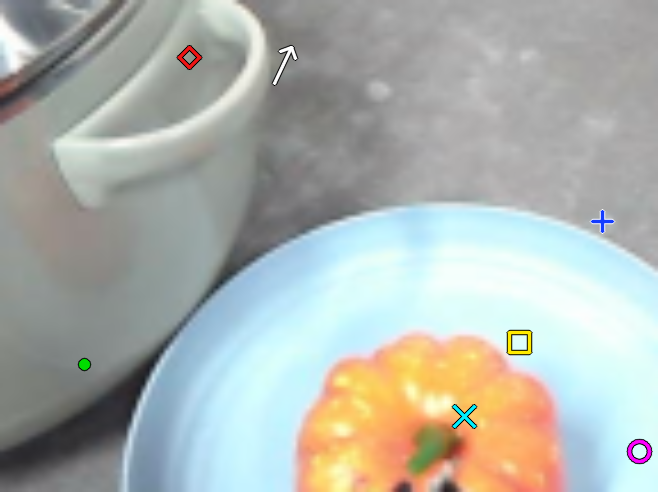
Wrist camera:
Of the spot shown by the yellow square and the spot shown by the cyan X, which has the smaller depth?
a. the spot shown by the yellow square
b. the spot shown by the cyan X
b
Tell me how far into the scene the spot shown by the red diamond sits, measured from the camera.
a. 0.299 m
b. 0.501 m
a
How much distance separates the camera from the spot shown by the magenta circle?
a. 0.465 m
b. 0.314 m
b
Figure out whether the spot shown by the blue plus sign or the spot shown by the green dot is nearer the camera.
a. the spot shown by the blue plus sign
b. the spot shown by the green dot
b
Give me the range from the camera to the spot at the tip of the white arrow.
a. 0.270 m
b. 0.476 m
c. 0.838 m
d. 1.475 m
b
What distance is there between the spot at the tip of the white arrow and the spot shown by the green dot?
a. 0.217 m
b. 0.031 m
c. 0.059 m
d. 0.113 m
a
